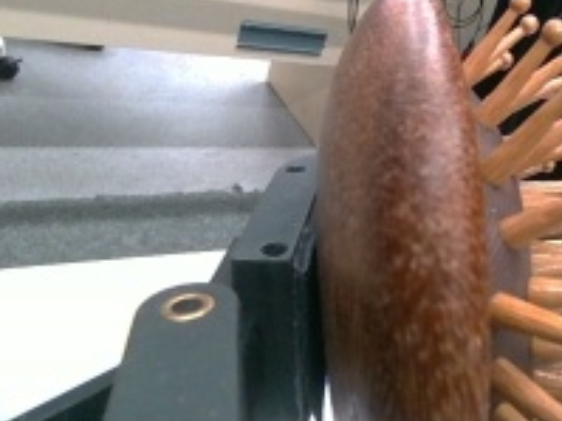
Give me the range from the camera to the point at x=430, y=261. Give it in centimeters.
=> About 6.3 cm.
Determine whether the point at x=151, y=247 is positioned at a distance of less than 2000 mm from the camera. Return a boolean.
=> True
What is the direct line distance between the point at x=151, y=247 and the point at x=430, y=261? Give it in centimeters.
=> About 132.8 cm.
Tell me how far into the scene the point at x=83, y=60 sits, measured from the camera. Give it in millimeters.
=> About 1953 mm.
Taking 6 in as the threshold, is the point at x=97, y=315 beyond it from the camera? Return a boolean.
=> True
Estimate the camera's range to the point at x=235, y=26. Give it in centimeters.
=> About 136.9 cm.
